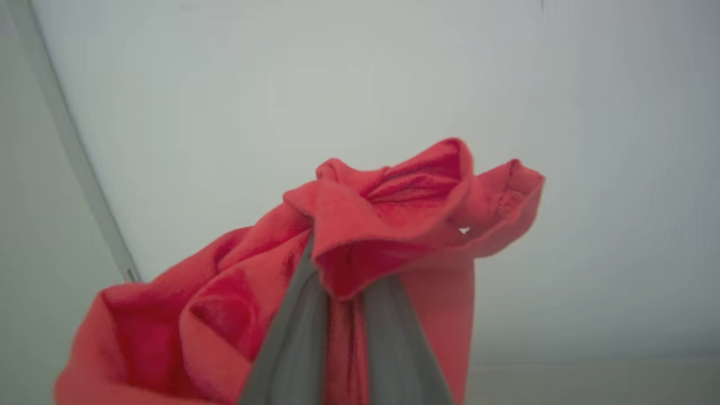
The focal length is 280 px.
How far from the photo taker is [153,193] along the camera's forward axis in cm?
54.6

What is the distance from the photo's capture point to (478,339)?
0.531 metres

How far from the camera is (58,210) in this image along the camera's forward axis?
1.630 feet

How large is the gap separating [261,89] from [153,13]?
0.724ft

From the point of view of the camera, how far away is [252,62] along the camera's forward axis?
44.7 centimetres

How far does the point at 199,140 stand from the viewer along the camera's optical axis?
19.86 inches

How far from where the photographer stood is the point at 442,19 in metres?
0.389

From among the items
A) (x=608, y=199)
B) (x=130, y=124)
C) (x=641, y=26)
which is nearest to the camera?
(x=641, y=26)

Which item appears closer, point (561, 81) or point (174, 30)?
point (561, 81)

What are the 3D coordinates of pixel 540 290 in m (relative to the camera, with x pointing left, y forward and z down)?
(-0.329, 0.484, 0.174)

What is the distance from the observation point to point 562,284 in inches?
18.65

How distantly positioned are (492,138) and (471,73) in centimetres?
10.3

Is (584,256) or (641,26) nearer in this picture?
(641,26)

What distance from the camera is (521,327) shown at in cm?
51.1

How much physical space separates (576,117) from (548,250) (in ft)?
0.719

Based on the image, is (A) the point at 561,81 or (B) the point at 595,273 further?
(B) the point at 595,273

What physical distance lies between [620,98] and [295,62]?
19.29 inches

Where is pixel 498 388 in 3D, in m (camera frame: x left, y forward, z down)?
(-0.196, 0.370, 0.271)

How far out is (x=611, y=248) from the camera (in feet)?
1.450

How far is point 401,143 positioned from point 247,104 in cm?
27.0

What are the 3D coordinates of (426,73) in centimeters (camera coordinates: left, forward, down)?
(-10.4, 41.4, -18.3)

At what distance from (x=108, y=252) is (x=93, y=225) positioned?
6.1 cm

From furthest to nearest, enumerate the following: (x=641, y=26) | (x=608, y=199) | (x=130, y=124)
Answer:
(x=130, y=124) → (x=608, y=199) → (x=641, y=26)
